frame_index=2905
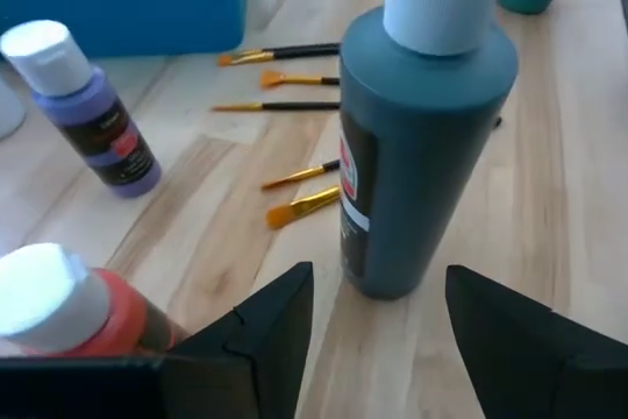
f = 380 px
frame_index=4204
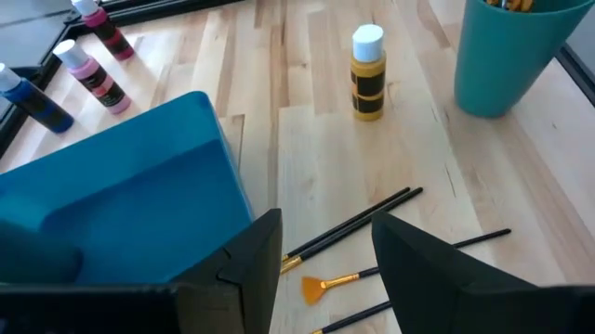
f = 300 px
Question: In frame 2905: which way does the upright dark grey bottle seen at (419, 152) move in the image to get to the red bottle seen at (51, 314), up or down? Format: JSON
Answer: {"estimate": "down"}

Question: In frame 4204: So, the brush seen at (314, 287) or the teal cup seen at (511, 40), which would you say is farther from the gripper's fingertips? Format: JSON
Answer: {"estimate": "teal cup"}

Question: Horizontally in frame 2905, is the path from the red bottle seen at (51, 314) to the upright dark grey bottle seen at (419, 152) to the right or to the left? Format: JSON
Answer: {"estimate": "right"}

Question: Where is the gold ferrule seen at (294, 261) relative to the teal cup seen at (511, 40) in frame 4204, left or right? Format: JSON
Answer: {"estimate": "left"}

